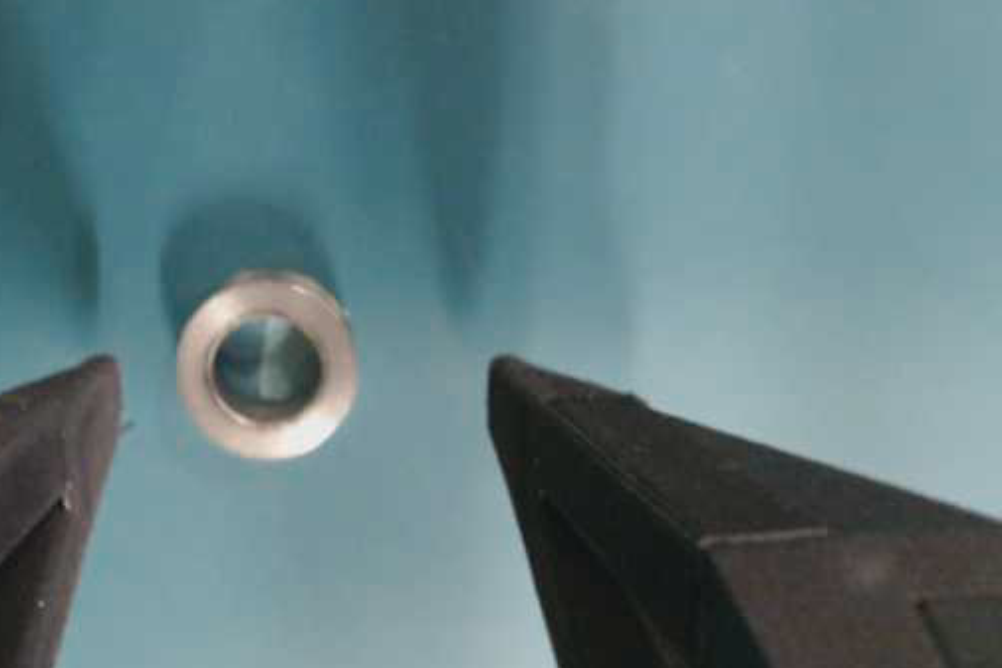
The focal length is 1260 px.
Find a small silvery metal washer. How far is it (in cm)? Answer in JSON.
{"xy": [290, 429], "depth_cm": 16.1}
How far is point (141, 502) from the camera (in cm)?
16.8
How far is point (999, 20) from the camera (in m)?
0.16
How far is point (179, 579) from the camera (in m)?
0.17
